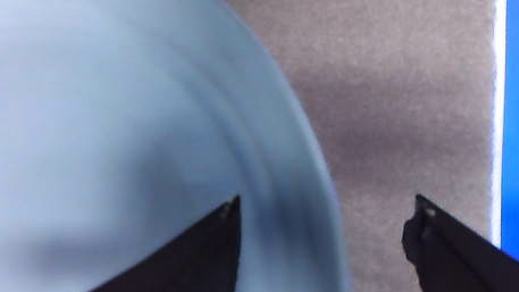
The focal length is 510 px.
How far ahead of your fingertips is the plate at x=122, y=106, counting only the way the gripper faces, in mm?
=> 57
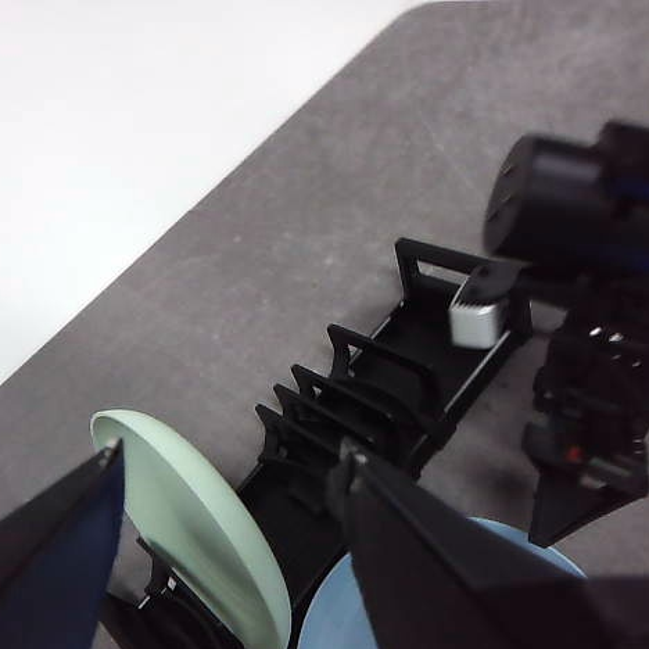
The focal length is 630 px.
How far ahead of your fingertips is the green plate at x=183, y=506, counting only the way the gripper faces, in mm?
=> 295
